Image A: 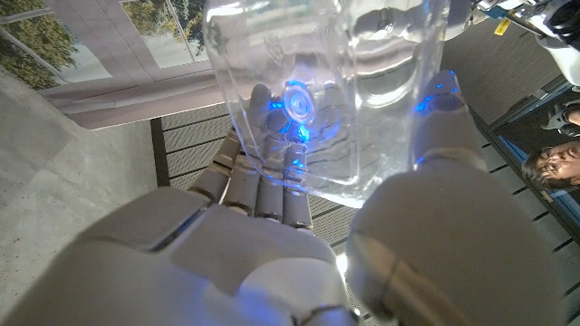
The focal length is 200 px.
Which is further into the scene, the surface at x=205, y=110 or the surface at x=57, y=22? surface at x=205, y=110
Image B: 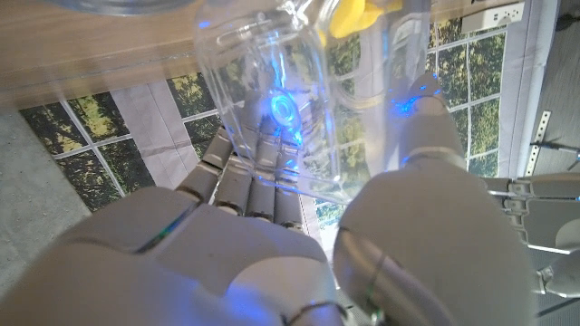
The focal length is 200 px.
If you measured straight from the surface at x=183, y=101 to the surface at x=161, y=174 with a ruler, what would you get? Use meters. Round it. 0.2
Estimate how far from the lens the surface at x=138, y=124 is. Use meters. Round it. 0.6
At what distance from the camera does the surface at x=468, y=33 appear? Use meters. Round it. 0.7
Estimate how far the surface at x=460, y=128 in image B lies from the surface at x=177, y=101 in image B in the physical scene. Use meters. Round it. 1.0
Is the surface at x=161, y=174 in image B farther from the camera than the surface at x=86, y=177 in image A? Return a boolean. false
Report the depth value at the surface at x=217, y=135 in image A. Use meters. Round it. 1.6
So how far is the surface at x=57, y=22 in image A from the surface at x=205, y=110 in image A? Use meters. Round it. 1.1
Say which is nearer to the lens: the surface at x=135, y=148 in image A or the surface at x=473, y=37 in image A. surface at x=135, y=148 in image A
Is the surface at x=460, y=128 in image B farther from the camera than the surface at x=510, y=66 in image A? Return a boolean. false
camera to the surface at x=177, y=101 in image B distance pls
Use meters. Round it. 0.6
